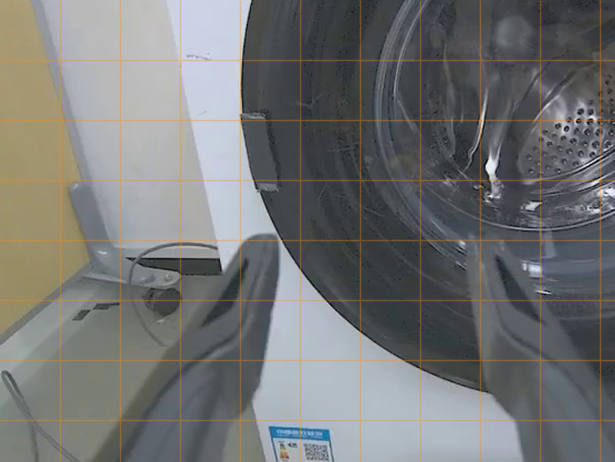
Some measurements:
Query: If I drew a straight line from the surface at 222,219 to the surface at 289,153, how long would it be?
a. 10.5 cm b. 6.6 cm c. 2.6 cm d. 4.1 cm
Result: a. 10.5 cm
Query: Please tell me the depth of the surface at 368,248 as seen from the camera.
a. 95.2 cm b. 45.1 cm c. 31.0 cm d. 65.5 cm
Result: b. 45.1 cm
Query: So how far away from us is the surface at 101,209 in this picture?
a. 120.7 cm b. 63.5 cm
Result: a. 120.7 cm
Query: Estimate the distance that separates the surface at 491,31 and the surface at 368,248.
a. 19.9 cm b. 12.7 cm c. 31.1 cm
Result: a. 19.9 cm
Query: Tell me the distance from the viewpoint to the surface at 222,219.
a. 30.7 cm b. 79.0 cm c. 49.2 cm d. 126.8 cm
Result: c. 49.2 cm
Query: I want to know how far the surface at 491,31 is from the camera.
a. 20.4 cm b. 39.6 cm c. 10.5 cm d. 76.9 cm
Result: b. 39.6 cm
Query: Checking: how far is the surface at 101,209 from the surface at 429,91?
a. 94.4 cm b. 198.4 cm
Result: a. 94.4 cm
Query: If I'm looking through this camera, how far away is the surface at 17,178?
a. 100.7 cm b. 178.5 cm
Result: a. 100.7 cm
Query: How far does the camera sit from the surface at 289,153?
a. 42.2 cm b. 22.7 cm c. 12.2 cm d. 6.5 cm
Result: a. 42.2 cm
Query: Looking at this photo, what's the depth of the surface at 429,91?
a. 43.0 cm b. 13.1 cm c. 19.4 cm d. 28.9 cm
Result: a. 43.0 cm
